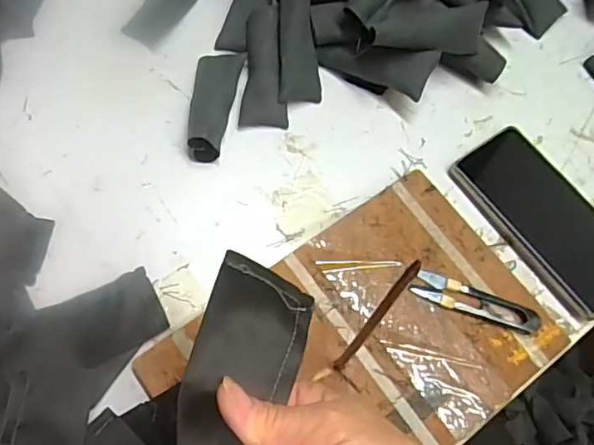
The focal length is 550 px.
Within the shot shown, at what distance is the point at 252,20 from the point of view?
0.49 m

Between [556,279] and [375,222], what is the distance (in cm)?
14.6

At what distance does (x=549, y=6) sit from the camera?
1.734ft

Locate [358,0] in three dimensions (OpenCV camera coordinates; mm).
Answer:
(50, -182, 451)

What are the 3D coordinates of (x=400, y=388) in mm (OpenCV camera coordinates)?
(73, 118, 393)

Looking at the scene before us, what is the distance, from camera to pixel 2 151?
1.474 ft

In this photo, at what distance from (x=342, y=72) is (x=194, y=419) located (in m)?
0.36

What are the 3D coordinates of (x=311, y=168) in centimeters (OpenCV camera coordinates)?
(1.2, -4.6, 46.8)

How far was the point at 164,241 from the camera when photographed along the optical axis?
1.416ft

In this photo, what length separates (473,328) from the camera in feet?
1.35

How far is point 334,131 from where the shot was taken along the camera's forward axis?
483 millimetres

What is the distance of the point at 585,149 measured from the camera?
1.603ft

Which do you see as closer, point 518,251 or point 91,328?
point 91,328

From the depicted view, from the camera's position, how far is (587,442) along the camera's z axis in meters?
0.84

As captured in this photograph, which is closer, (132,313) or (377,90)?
(132,313)

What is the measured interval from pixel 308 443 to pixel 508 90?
40.0 cm

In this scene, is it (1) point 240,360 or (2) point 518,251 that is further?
(2) point 518,251

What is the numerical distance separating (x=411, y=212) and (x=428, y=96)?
12.0cm

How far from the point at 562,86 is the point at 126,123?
0.40m

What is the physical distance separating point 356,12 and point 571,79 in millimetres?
219

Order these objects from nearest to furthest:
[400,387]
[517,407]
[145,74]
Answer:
1. [400,387]
2. [145,74]
3. [517,407]

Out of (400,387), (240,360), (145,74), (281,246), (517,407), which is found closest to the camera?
(240,360)

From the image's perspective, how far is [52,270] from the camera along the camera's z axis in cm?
41.4
